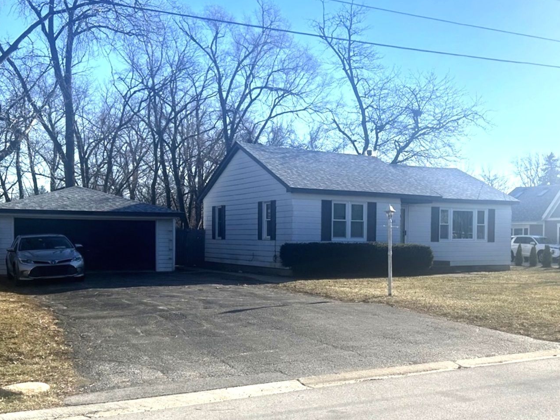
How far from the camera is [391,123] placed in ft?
135

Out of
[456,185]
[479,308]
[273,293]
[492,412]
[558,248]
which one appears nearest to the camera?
[492,412]

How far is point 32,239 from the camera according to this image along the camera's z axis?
1898cm

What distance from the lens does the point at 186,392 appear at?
7.00 meters

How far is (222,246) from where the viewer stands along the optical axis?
27135 millimetres

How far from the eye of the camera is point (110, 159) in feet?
126

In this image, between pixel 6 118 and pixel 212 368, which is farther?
pixel 6 118

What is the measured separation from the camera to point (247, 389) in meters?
7.16

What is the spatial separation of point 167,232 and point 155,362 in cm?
1523

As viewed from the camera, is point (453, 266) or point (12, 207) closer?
point (12, 207)

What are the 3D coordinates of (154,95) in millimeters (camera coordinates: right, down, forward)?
(-7457, -6833, 35792)

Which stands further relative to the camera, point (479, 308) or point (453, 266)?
point (453, 266)

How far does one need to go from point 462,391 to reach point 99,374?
4480 millimetres

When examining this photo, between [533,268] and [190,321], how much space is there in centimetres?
2386

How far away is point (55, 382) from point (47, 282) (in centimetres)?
1226

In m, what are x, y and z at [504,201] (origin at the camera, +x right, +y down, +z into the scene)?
(10.29, -0.40, 27.61)

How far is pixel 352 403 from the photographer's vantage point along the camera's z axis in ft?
21.4

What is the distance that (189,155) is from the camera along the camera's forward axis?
123 ft

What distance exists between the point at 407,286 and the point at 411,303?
164 inches

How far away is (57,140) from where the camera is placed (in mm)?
34612

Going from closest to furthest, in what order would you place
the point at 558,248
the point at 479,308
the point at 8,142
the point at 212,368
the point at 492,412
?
the point at 492,412 → the point at 212,368 → the point at 479,308 → the point at 8,142 → the point at 558,248

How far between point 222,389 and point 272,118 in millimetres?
33223

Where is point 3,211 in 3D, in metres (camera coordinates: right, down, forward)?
(-9.32, 0.06, 20.27)
